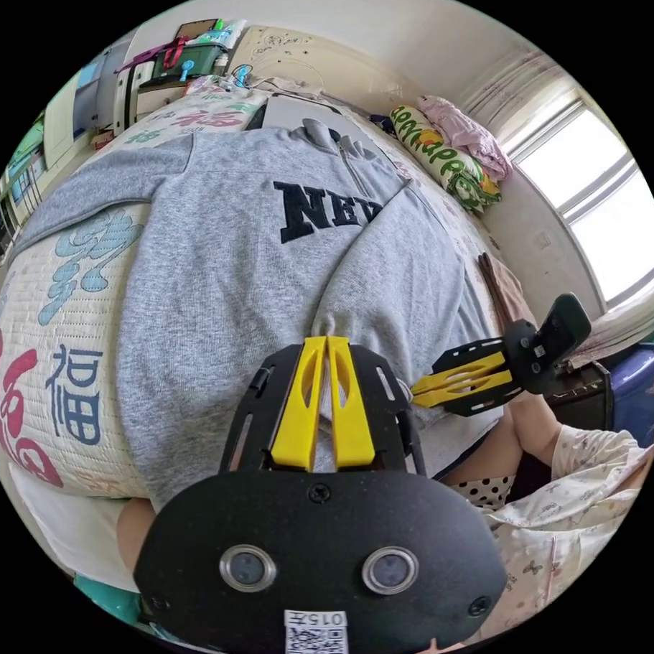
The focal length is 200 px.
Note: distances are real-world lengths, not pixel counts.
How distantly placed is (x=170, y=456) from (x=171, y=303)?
12.6cm

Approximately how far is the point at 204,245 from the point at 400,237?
0.29 m

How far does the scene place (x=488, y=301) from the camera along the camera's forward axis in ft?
1.62

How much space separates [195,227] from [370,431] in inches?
9.71

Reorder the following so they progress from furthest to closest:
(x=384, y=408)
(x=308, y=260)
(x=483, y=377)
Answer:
(x=308, y=260)
(x=483, y=377)
(x=384, y=408)

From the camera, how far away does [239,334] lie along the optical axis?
0.16m

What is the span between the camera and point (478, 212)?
1086 millimetres

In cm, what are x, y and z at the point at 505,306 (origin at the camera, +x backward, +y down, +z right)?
(-48.1, -7.1, 55.3)

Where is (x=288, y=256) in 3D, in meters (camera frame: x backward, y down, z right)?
(-0.207, -0.076, -0.041)

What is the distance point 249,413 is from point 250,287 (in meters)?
0.13

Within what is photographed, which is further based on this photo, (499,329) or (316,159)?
(499,329)

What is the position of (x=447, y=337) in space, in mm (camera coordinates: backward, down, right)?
(-285, 15, 190)

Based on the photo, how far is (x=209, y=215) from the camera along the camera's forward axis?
19.2cm

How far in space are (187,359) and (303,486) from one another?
0.450ft

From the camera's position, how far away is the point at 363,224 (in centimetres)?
29.6

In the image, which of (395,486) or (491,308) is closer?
(395,486)

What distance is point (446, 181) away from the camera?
0.90m

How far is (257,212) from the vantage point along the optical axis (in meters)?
0.22

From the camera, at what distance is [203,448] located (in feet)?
0.37

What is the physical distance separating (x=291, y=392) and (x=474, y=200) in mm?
1625

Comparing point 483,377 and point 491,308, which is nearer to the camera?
point 483,377

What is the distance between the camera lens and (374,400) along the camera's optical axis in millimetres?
79

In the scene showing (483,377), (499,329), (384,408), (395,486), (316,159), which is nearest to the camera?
(395,486)
